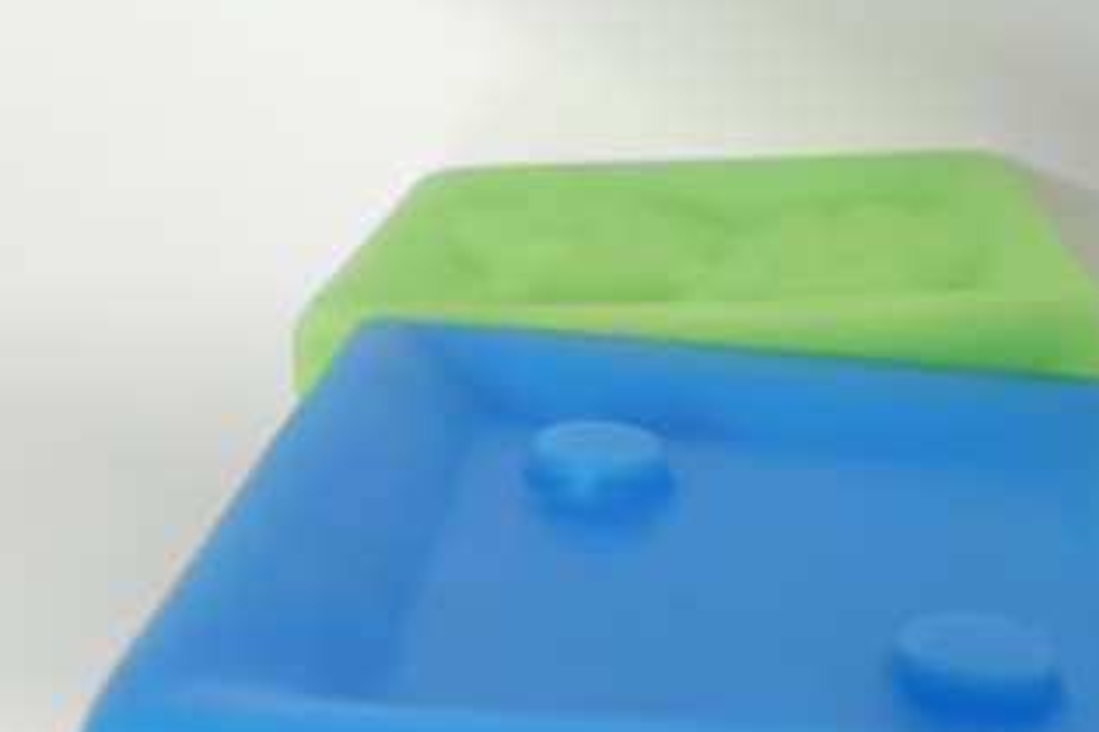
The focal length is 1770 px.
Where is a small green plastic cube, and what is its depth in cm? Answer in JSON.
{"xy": [876, 253], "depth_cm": 13.0}
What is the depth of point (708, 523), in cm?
9.3
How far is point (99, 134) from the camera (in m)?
0.162
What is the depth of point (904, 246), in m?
0.132
